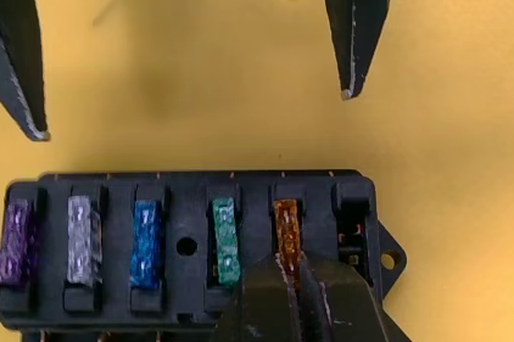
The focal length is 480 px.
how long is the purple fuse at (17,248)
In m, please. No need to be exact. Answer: 0.02 metres
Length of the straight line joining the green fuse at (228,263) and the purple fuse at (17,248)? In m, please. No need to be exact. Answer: 0.05 metres
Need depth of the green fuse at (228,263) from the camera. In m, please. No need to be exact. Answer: 0.11 metres
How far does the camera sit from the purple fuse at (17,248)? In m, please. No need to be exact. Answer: 0.10 metres
